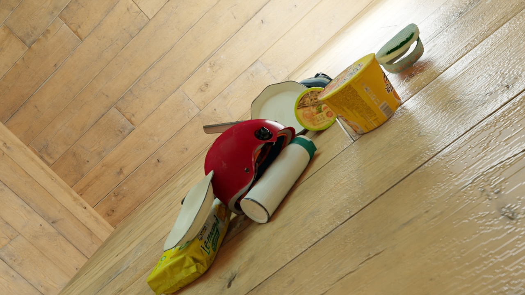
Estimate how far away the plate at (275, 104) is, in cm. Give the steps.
Opposite edges: (251, 119), (307, 88)
Physical size ≈ 19.7 cm
Size in the image = √((307 − 251)² + (119 − 88)²) = 64 px
Focal length ≈ 380 px
Distance from the camera = focal length × physical size ÷ size in the image = 380 × 19.7 ÷ 64 = 117.0 cm
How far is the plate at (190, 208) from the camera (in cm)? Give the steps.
Opposite edges: (212, 170), (175, 246)
Physical size ≈ 17.7 cm
Size in the image = √((212 − 175)² + (246 − 170)²) = 85 px
Distance from the camera = focal length × physical size ÷ size in the image = 380 × 17.7 ÷ 85 = 79.1 cm
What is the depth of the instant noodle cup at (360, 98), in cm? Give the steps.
Opposite edges: (318, 99), (374, 55)
Physical size ≈ 14.1 cm
Size in the image = √((374 − 318)² + (99 − 55)²) = 71 px
Distance from the camera = focal length × physical size ÷ size in the image = 380 × 14.1 ÷ 71 = 75.5 cm
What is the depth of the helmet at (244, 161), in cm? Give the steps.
Opposite edges: (276, 121), (222, 202)
Physical size ≈ 22.6 cm
Size in the image = √((276 − 222)² + (202 − 121)²) = 97 px
Distance from the camera = focal length × physical size ÷ size in the image = 380 × 22.6 ÷ 97 = 88.5 cm
